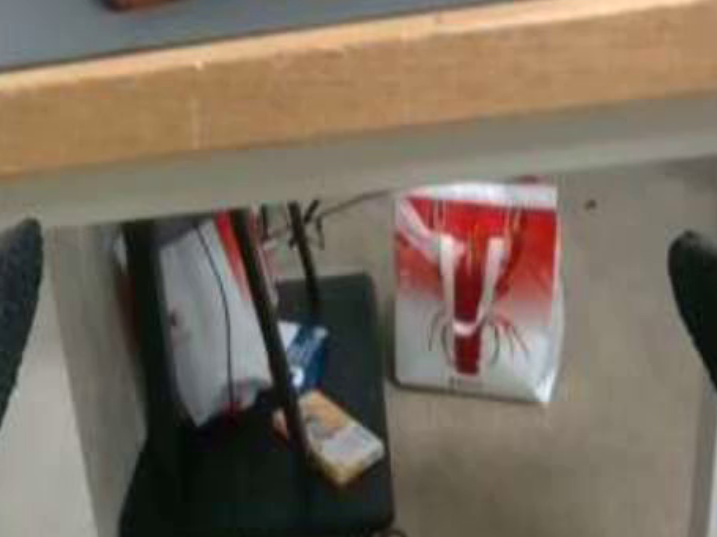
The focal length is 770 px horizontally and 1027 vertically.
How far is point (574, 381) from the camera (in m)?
1.408
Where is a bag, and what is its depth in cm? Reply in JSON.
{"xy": [478, 246], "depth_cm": 136.4}
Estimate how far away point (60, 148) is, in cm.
26.2
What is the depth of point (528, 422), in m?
1.345
